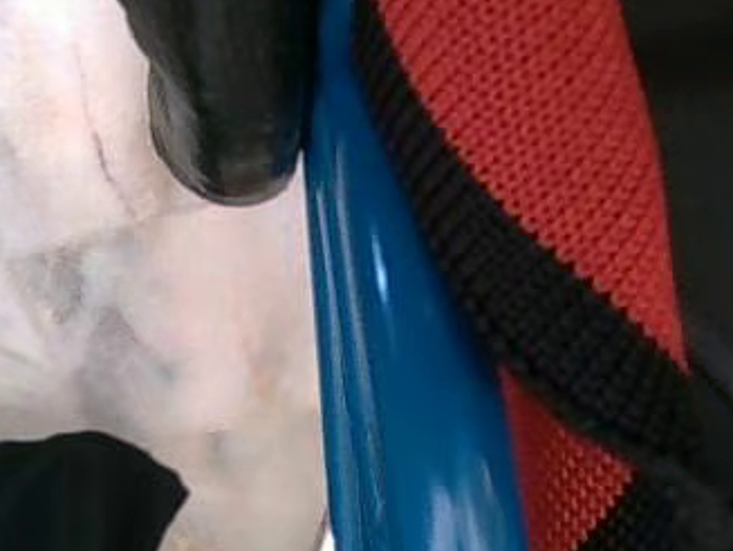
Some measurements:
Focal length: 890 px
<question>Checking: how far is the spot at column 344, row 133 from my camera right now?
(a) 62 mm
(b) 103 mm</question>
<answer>a</answer>
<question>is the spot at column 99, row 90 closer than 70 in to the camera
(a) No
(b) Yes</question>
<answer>b</answer>
